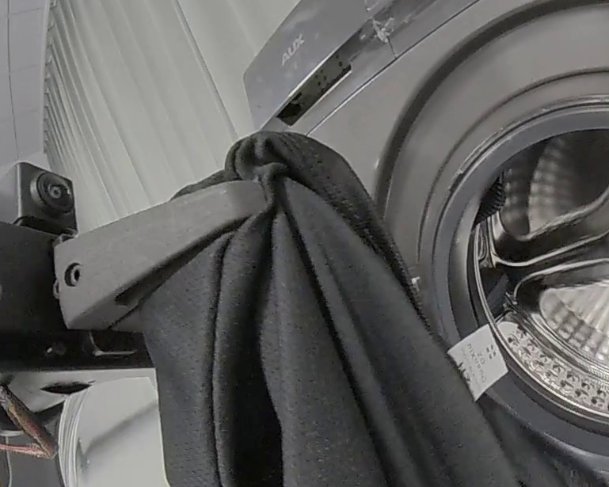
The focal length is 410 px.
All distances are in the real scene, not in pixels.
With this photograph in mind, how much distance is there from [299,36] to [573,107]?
281 millimetres

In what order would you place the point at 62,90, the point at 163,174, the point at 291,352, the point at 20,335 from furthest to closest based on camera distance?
the point at 62,90 > the point at 163,174 > the point at 20,335 > the point at 291,352

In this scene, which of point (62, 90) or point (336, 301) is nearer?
point (336, 301)

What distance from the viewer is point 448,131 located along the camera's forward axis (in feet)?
1.135

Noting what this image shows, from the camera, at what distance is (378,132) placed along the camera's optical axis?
39.7cm

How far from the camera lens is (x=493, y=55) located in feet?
0.964

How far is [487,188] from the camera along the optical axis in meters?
0.348

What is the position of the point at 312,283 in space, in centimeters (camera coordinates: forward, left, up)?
(10.9, -0.2, -1.0)

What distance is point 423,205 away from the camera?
0.387 m

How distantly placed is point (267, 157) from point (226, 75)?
1.248 meters

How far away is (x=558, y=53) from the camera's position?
0.258m

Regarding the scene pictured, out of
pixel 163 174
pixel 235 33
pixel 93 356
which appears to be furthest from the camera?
pixel 163 174

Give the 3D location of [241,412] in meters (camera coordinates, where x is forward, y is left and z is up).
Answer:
(0.104, 0.018, -0.044)

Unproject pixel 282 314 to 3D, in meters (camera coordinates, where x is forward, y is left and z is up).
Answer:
(0.104, 0.006, -0.018)

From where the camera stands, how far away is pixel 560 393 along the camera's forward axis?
0.392 m

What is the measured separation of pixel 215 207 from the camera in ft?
0.393

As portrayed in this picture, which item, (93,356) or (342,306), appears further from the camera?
(93,356)

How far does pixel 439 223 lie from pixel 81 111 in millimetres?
2857

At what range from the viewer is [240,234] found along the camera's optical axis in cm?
11.5

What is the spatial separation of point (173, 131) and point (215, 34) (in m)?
0.505

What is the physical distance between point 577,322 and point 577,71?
1.468 ft

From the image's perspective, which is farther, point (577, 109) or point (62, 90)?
point (62, 90)

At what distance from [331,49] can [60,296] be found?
13.64 inches
